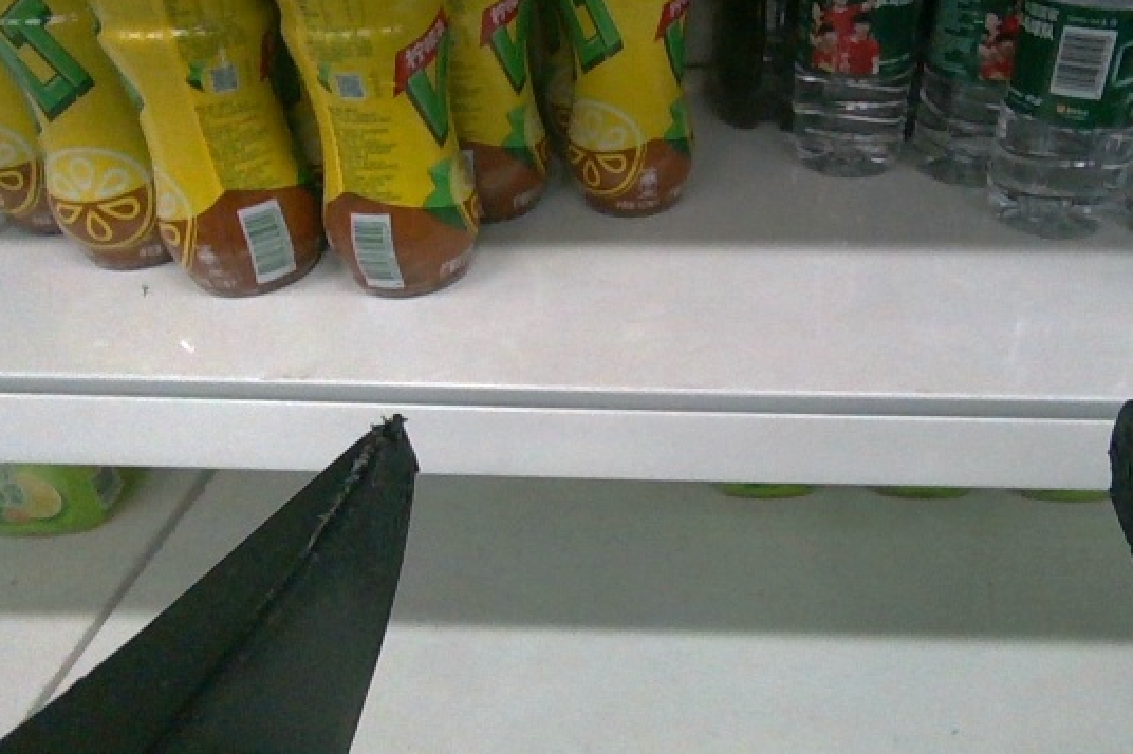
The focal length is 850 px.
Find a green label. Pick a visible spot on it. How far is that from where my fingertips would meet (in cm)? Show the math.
Where the fingertips would meet: at (754, 457), depth ~ 10.0 cm
Green label: at (1087, 62), depth ~ 37.6 cm
Ahead = object depth - fingertip depth = 37.6 - 10.0 = 27.6 cm
Right of the fingertips ~ 17.2 cm
Down from the fingertips ~ -11.3 cm
Straight-line distance = sqrt(ahead**2 + right**2 + down**2) = sqrt(27.6**2 + 17.2**2 + (-11.3)**2) = 34.4 cm
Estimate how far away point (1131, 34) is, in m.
0.368
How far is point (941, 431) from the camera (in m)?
0.317
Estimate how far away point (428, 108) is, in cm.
34.1
